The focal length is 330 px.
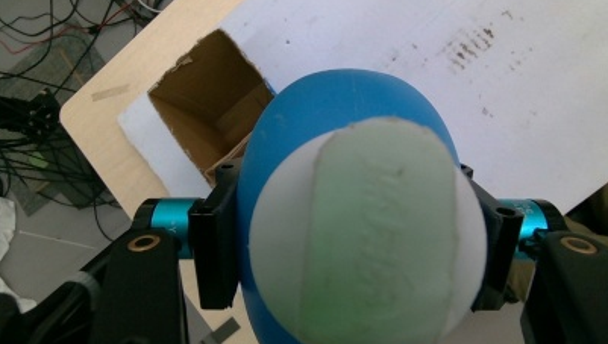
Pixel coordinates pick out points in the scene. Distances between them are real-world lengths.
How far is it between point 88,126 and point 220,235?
56.0cm

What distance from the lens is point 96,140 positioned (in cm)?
52.5

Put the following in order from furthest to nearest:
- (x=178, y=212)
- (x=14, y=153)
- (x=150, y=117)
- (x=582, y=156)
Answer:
1. (x=14, y=153)
2. (x=150, y=117)
3. (x=582, y=156)
4. (x=178, y=212)

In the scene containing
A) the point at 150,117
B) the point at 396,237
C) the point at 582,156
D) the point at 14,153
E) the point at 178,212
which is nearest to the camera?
the point at 396,237

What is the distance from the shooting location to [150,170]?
0.507 metres

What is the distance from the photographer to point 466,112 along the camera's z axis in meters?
0.427

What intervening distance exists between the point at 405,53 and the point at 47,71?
1.443m

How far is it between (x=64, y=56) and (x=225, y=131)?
1.224m

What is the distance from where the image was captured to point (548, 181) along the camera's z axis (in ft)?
1.345

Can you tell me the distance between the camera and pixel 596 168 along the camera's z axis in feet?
1.317

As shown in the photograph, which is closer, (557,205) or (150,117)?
(557,205)

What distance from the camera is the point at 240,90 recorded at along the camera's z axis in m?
0.443

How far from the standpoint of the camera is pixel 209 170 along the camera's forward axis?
0.300 meters

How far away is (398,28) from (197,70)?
10.76 inches

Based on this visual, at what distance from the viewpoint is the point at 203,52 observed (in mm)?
320

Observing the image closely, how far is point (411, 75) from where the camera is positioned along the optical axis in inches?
17.26

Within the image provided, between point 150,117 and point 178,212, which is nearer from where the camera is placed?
point 178,212

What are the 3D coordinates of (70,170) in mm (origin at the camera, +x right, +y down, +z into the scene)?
(-863, -5, 1227)

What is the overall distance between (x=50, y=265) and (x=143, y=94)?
3.836ft

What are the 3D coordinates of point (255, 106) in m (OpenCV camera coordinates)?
(-0.068, -0.091, 0.464)

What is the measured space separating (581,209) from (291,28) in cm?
61.9

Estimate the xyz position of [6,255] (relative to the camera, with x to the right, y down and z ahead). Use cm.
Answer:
(-116.3, 32.7, 130.3)
